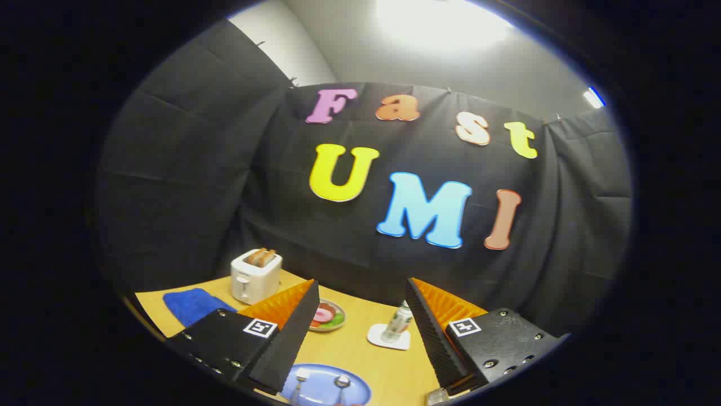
1. Determine whether point (357, 122) is located at a distance greater than 90 centimeters from the camera.
No
2. delta depth point (299, 164) vs the food dish @ (329, 316)? In cm, please. Tell me briefly.
That's about 30.7 centimeters.
3. ok so point (474, 106) and the white coaster @ (388, 338), which one is further away from the camera in this shot
Tell me briefly.
Farther: point (474, 106)
4. Please report the distance between the lens and point (240, 281). In cm, please. Tell me briefly.
Roughly 41.0 centimeters.
5. Determine the distance from the white coaster @ (388, 338) to the food dish @ (329, 316). In cm, please. Tell me briefly.
Best guess: 20.9 centimeters.
6. How far from the camera would you say point (317, 194) is? In cm, please. Tell me briefly.
77.5 centimeters from the camera.
7. depth of point (280, 85)
In cm, please. Tell me briefly.
79.0 centimeters, roughly.
8. Give me the depth of point (252, 115). In cm, please. Tell me briefly.
Estimated at 72.7 centimeters.
